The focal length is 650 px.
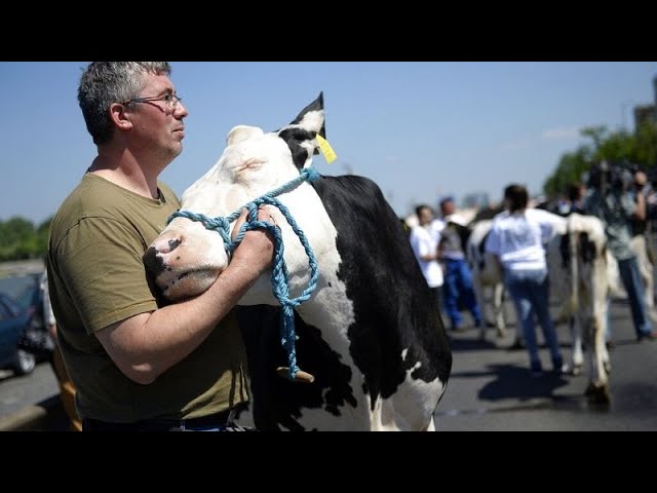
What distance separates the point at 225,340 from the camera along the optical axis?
1.98 metres

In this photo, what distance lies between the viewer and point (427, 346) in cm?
274

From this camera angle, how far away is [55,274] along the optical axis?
1789mm

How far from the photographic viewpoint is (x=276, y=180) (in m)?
2.07

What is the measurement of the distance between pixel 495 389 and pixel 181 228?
5.50 m

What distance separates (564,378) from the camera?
6891 millimetres

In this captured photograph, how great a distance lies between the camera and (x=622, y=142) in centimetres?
5647

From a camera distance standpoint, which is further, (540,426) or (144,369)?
(540,426)

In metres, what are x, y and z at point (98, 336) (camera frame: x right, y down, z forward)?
(-0.60, 0.23, 1.68)

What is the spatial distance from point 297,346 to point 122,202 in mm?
897

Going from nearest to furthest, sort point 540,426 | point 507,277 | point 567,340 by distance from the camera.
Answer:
point 540,426
point 507,277
point 567,340

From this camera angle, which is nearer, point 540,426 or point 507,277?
point 540,426

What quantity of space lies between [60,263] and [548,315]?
6212 mm

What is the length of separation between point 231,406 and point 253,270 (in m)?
0.44

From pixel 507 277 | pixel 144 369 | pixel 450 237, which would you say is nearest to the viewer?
pixel 144 369

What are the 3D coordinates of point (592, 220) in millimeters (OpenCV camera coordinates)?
(2625, -260, 6430)

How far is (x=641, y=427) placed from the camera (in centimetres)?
489

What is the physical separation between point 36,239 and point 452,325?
7.11 metres

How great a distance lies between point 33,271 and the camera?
11430 millimetres

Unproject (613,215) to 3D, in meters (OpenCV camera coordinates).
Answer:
(3.53, -0.39, 8.02)

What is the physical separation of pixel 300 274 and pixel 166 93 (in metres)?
0.68

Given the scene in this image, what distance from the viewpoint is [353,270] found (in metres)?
2.31

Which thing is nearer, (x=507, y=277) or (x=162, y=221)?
(x=162, y=221)
